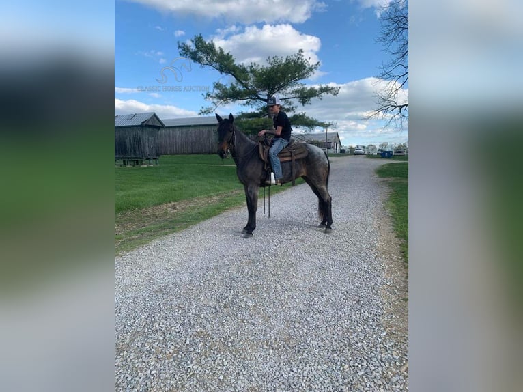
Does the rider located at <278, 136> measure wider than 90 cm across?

No

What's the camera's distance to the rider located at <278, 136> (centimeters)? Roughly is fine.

Estimated at 439 cm.

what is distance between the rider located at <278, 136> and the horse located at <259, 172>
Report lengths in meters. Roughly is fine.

Somewhere around 0.57 m.

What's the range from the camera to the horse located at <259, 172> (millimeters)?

It's about 4540 mm away.

